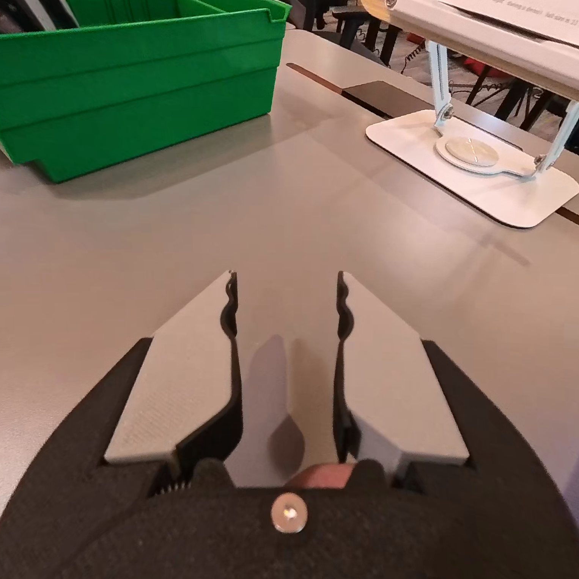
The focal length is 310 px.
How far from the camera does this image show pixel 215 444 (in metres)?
0.07

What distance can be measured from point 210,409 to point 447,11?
1.121ft

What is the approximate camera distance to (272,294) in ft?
0.73

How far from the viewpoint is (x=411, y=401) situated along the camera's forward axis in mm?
73

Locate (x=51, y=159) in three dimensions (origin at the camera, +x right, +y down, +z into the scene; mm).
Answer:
(-196, -105, 256)

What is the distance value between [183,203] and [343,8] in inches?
53.16

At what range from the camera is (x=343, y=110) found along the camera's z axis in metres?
0.44

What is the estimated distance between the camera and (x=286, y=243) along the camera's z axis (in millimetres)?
256

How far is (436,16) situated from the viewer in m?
0.26

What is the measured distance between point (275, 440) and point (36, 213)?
0.26 metres

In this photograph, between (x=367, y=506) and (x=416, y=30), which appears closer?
(x=367, y=506)

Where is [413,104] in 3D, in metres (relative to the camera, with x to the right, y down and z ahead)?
(0.188, -0.279, 0.481)

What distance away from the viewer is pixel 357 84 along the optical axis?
51.0 centimetres

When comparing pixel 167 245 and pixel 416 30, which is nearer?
pixel 167 245

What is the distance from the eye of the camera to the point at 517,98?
6.767ft

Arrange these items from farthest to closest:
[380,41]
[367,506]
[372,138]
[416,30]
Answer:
1. [380,41]
2. [372,138]
3. [416,30]
4. [367,506]

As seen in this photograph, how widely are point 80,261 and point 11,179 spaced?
0.13 m

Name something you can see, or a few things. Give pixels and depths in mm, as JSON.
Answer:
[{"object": "white document stand", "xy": [475, 163], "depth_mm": 361}, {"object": "grey table", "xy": [81, 254], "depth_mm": 225}, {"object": "green bin", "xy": [129, 85], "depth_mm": 263}]
